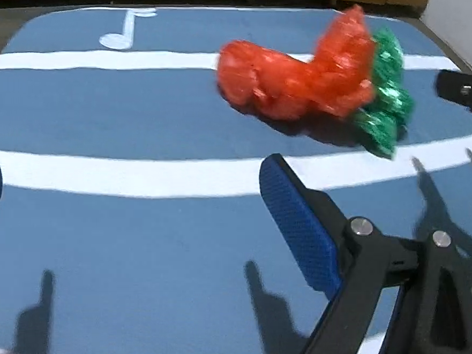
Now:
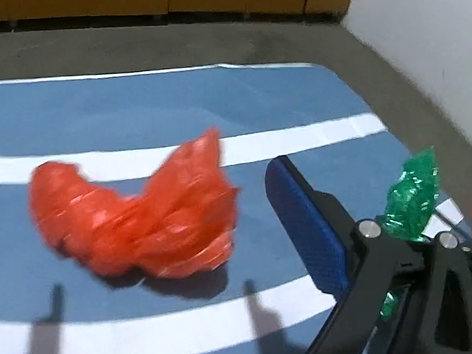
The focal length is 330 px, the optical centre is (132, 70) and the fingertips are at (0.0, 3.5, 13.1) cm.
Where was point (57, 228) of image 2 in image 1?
[249, 82]
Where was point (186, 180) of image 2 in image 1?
[349, 33]
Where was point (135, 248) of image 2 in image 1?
[313, 87]
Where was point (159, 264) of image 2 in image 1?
[331, 99]
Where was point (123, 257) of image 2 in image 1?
[304, 94]
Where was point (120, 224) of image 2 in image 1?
[301, 69]
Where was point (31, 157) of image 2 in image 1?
[207, 53]
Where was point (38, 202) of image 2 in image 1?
[230, 67]
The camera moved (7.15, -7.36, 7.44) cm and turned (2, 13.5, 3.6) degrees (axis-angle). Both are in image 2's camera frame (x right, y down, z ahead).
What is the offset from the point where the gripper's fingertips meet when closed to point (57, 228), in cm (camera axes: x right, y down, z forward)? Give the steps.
In image 1: (249, 82)
Lens distortion: too large to triangulate
Estimated depth: about 16.4 cm
Right of the camera: about -4.1 cm
Down from the camera: about 8.7 cm
From the fingertips = (right, down, depth) - fingertips = (-4.1, 8.7, 16.4) - (0.0, 3.5, 13.1) = (-4.1, 5.2, 3.3) cm
Would closing now pinch that exact spot? no
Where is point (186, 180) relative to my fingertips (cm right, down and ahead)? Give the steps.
In image 1: (349, 33)
Lens distortion: too large to triangulate
Estimated depth: about 13.8 cm
Right of the camera: about 2.4 cm
Down from the camera: about 4.8 cm
From the fingertips = (right, down, depth) - fingertips = (2.4, 4.8, 13.8) - (0.0, 3.5, 13.1) = (2.4, 1.3, 0.7) cm
Would closing now pinch that exact spot? maybe
